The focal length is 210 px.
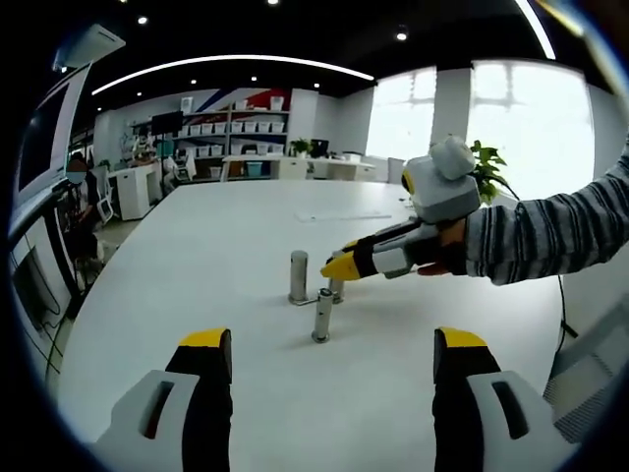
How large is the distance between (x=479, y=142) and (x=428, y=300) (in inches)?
32.31

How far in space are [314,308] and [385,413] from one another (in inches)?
5.78

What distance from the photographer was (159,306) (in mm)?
189

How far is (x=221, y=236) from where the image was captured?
15.10 inches

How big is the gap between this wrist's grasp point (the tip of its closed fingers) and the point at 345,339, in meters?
0.098

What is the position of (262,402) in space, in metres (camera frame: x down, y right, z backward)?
(0.131, -0.053, -0.125)

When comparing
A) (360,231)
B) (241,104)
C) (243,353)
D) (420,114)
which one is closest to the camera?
(243,353)

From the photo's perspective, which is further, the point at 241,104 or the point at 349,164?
the point at 241,104

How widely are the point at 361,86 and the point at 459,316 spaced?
219.43 inches

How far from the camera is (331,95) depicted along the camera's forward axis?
486.9cm

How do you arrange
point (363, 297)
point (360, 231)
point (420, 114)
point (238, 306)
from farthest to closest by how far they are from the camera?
1. point (420, 114)
2. point (360, 231)
3. point (363, 297)
4. point (238, 306)

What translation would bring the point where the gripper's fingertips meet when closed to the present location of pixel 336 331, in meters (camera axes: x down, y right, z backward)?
(0.040, 0.006, -0.094)

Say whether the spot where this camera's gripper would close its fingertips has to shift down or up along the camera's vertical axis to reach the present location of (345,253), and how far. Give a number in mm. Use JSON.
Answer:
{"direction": "up", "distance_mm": 45}

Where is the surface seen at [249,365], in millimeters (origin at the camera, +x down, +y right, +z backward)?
(114, -72, -156)

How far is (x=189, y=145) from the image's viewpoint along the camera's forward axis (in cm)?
383.2

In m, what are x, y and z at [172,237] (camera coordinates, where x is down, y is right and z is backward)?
(-0.007, -0.327, -0.350)

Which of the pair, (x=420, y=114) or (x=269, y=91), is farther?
(x=269, y=91)

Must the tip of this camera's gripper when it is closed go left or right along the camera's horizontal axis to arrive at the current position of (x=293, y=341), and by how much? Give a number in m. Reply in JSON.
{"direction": "left", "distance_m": 0.038}

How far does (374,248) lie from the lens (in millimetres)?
197

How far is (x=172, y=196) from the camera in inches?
25.25

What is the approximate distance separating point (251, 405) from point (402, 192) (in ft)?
3.903

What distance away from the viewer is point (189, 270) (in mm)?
266

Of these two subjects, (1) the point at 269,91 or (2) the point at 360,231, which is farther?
(1) the point at 269,91

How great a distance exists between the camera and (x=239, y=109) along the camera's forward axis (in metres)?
3.954

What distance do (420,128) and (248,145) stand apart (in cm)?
380.8

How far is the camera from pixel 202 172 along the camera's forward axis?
4.195m

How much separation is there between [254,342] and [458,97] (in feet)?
10.986
